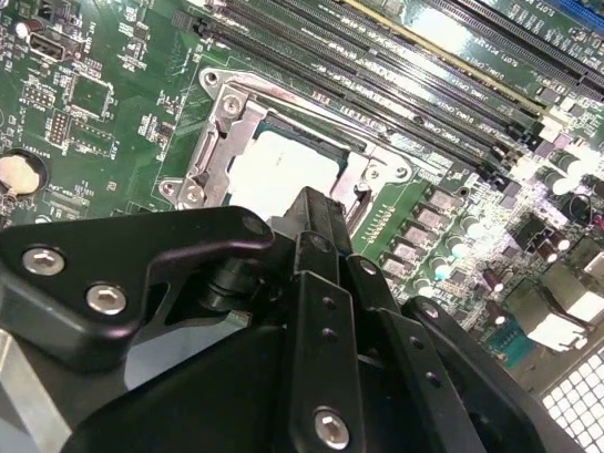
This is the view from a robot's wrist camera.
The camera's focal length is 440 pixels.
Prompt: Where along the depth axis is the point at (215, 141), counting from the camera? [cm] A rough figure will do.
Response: 19 cm.

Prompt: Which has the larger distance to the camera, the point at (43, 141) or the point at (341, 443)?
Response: The point at (43, 141).

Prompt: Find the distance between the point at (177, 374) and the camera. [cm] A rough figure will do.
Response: 7 cm.

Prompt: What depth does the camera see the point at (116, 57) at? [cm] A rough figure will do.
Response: 18 cm.

